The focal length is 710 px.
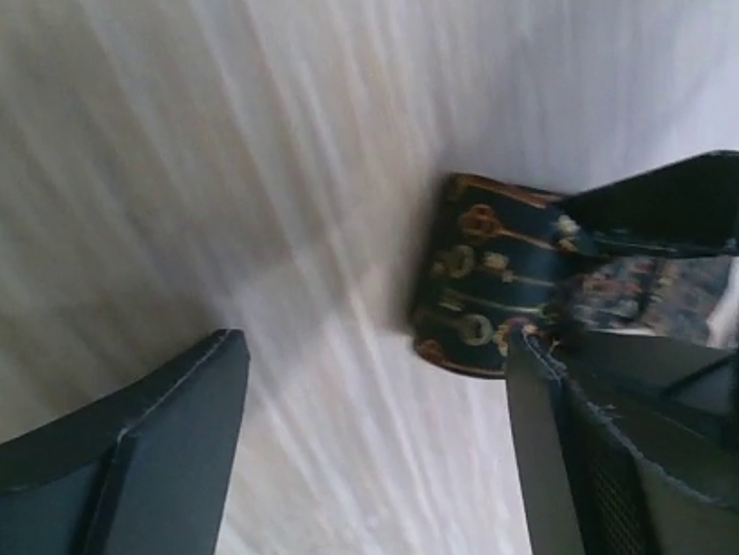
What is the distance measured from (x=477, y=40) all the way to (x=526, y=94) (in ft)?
0.118

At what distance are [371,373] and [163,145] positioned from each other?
99 millimetres

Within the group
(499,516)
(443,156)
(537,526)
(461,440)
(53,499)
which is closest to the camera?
(53,499)

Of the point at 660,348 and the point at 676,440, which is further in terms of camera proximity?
the point at 660,348

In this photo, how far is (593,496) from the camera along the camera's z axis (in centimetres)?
9.0

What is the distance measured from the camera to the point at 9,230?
0.108 m

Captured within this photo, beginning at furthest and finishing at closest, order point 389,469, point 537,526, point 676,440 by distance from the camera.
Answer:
1. point 389,469
2. point 537,526
3. point 676,440

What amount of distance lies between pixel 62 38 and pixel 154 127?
21 millimetres

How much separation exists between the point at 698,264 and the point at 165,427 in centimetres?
14.8

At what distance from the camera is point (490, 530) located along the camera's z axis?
327 millimetres

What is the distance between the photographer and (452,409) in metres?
0.250

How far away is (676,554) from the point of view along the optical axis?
6.5 cm

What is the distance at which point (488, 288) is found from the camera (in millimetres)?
179

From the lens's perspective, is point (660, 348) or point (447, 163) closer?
point (660, 348)

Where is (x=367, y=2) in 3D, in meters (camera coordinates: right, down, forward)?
(0.000, -0.058, 0.148)

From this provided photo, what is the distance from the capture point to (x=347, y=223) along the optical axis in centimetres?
16.9

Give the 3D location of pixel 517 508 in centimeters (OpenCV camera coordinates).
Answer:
(7.3, 11.3, 34.6)

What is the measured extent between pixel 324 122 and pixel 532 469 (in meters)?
0.082

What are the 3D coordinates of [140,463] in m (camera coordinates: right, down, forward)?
(-0.028, 0.022, 0.086)

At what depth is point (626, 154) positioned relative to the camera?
29.2cm

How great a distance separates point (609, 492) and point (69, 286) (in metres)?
0.090

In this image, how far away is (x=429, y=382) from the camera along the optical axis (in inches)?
9.02

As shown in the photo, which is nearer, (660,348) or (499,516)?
(660,348)
